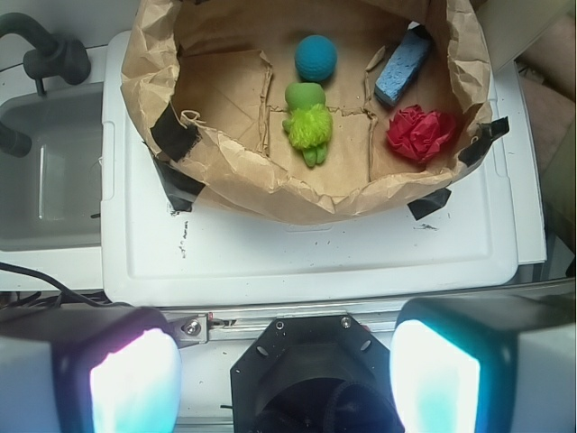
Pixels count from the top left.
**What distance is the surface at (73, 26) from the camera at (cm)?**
29

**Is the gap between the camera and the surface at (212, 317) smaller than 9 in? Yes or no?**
no

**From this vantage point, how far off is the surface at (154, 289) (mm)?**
289

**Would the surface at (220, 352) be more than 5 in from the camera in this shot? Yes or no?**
yes

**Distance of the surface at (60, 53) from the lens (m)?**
0.28

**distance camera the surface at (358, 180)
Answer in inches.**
11

